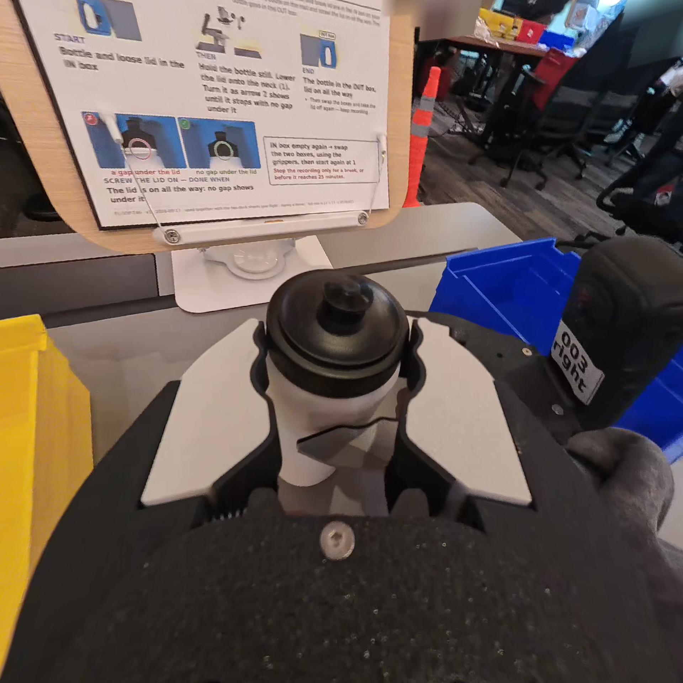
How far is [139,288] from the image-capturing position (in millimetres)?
376

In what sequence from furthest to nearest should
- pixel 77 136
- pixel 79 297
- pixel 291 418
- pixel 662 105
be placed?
1. pixel 662 105
2. pixel 79 297
3. pixel 77 136
4. pixel 291 418

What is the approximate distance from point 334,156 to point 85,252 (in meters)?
0.368

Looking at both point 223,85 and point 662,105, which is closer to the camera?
point 223,85

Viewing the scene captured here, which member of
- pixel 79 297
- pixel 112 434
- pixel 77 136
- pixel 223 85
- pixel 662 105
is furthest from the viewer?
pixel 662 105

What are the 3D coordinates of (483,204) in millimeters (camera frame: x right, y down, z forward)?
(1098, -1060, 2215)

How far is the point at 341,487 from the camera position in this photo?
275 mm

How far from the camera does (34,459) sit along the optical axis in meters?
0.166

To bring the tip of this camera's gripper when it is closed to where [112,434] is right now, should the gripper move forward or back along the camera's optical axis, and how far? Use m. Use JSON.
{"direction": "forward", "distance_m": 0.127}

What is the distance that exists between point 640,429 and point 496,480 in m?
0.485

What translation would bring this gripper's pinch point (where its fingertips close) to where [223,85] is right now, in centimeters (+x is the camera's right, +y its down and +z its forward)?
(-9.7, -20.5, 9.7)

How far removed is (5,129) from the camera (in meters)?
1.503

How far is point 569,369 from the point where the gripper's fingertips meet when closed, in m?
0.132

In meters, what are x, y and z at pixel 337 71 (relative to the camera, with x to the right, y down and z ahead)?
(-0.004, -0.257, 0.272)

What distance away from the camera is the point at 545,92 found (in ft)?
6.817

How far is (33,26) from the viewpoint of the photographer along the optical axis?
189 millimetres

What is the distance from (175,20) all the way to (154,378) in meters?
0.306

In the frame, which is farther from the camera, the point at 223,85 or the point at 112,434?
the point at 112,434

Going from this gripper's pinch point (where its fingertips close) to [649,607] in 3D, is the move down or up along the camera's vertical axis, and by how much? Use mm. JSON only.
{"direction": "down", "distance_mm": 52}

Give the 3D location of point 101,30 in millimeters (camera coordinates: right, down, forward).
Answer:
(-169, -219, 202)

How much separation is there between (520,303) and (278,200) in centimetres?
41.8

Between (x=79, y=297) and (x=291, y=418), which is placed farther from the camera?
(x=79, y=297)

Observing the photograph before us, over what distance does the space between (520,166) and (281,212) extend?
3.487 metres

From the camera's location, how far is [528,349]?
0.609 ft

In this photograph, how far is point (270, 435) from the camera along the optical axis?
0.072 metres

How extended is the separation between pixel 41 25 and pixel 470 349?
0.353 metres

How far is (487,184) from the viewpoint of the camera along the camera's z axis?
8.039 feet
